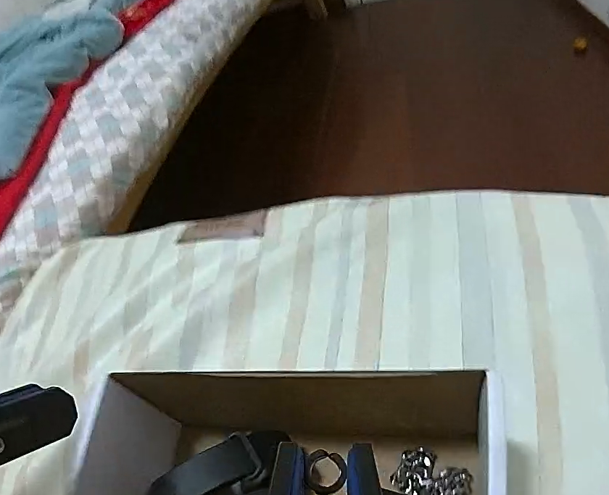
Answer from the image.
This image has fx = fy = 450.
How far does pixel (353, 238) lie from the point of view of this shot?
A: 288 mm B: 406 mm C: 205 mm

A

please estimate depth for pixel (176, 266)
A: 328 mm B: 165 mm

A

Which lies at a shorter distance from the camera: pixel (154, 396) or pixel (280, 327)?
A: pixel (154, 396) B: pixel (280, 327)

A

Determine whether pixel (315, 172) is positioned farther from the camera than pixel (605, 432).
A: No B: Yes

B

